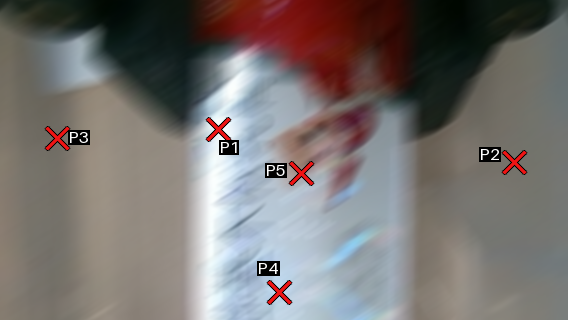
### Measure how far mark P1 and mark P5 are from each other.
17 millimeters

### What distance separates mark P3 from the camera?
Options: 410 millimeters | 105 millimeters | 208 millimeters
208 millimeters

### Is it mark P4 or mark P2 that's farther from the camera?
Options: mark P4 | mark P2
mark P2

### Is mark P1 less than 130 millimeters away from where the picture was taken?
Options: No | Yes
Yes

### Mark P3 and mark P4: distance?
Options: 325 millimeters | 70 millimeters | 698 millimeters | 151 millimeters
151 millimeters

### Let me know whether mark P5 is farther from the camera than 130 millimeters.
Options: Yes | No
No

